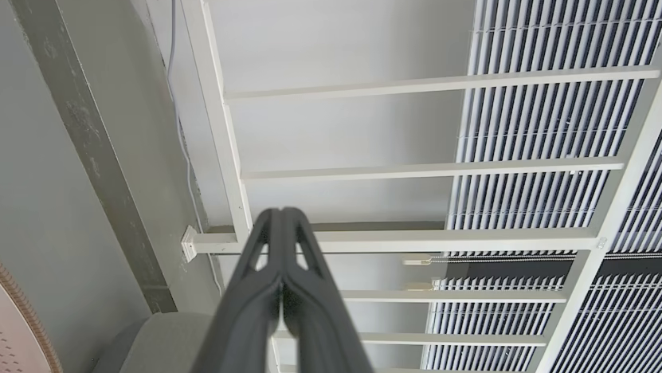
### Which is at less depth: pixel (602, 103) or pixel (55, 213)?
I'd say pixel (55, 213).

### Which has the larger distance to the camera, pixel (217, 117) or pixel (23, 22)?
Pixel (217, 117) is deeper.

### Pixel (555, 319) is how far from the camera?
It's about 1075 mm away.

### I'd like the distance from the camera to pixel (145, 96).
773 mm, roughly.

